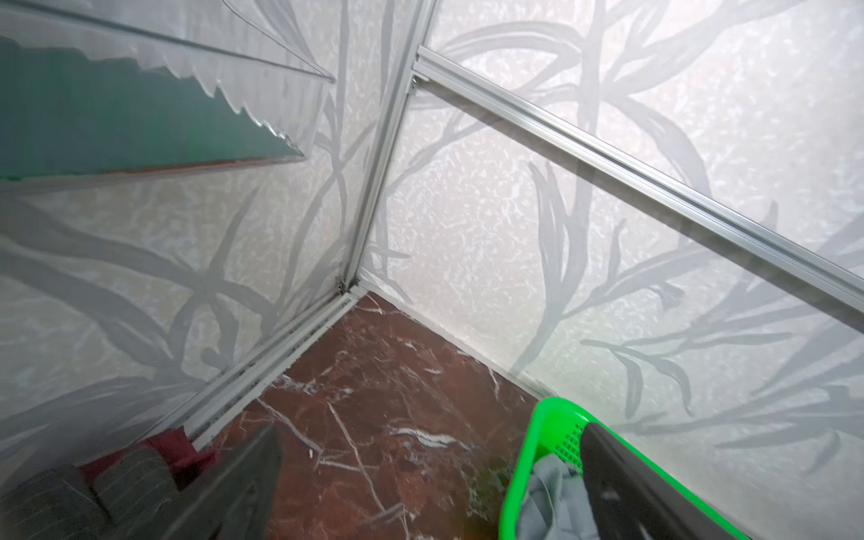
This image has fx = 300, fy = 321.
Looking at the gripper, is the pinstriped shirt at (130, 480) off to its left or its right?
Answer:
left
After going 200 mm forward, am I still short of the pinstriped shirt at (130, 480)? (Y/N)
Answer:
N
